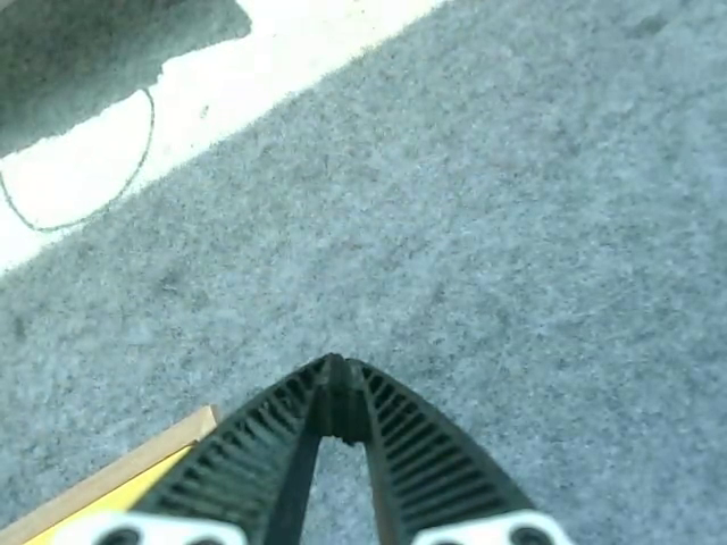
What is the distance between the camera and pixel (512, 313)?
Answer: Around 174 mm.
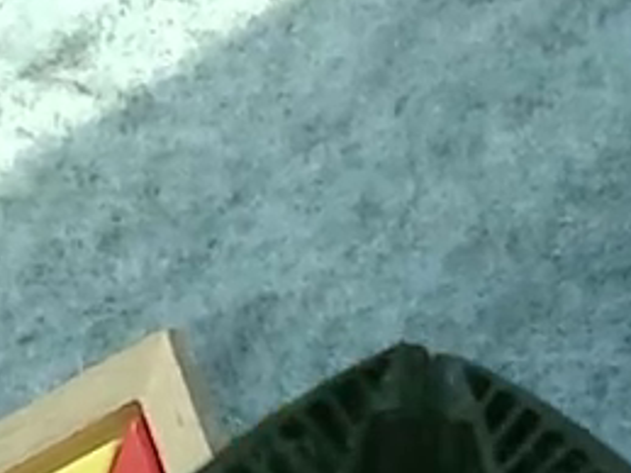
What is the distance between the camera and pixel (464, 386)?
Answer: Around 125 mm.
